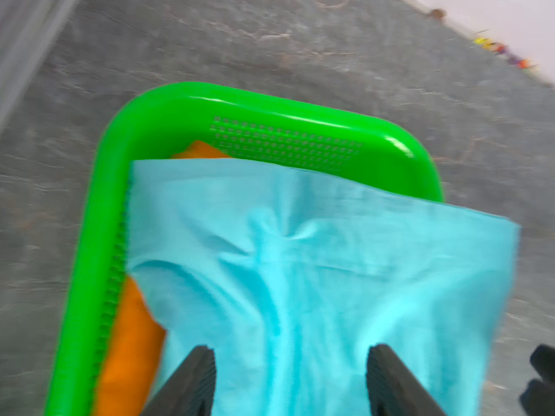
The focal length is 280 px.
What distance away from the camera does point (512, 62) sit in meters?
0.424

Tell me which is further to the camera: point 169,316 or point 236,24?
point 236,24

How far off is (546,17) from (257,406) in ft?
1.774

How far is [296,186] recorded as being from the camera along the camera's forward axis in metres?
0.199

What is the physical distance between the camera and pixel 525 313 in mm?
354

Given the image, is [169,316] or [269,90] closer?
[169,316]

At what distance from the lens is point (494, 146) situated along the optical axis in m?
0.374

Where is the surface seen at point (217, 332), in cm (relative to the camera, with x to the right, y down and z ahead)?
(-3.8, 7.4, 18.2)

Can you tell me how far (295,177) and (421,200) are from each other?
0.287 feet

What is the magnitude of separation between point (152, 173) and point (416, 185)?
0.211m

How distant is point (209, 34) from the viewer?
0.316 m

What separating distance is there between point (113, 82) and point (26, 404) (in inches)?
11.20

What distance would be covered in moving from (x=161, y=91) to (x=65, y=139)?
14.0 centimetres

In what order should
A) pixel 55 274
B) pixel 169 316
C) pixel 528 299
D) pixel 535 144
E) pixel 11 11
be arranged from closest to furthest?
pixel 169 316, pixel 55 274, pixel 11 11, pixel 528 299, pixel 535 144

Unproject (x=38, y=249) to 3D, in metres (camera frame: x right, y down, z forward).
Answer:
(-0.217, 0.035, 0.264)

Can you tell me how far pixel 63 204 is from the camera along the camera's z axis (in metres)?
0.272

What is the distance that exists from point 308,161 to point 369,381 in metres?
0.200

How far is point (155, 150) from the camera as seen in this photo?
22.1 cm

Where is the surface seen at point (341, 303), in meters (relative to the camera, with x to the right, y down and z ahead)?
(0.044, 0.061, 0.194)

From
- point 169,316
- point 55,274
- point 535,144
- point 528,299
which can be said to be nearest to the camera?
point 169,316

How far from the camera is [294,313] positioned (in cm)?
19.3

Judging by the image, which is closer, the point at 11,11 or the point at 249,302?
the point at 249,302

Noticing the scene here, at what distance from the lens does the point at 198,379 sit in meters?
0.086
